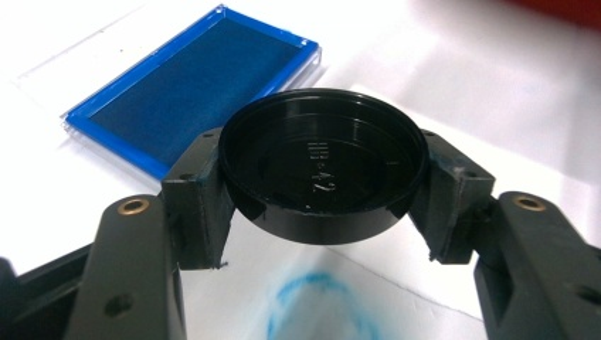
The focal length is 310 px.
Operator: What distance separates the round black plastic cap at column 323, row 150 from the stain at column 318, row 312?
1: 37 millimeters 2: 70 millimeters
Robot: 2
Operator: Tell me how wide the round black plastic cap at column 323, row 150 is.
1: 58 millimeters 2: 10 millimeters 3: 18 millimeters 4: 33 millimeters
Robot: 1
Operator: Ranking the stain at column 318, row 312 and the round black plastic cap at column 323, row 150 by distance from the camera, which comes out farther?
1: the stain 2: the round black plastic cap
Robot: 1
